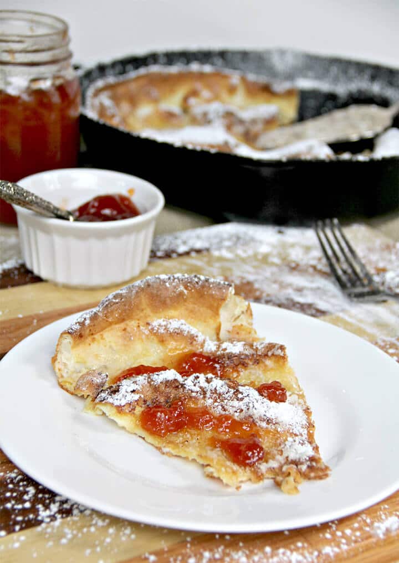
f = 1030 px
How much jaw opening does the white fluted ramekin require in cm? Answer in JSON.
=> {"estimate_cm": 8.2}
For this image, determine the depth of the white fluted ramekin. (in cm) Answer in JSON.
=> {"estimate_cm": 60.8}
